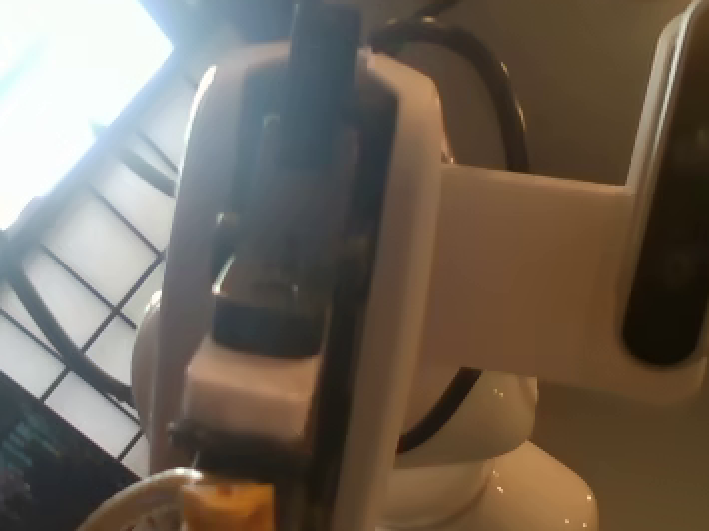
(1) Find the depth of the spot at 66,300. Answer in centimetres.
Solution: 341.0 cm
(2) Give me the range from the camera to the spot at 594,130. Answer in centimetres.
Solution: 316.8 cm
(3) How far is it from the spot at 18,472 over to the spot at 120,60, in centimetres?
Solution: 133.5 cm
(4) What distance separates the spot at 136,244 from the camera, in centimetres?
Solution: 351.0 cm
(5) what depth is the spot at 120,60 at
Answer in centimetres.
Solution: 342.0 cm
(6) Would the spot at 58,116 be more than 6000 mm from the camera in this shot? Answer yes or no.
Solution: No
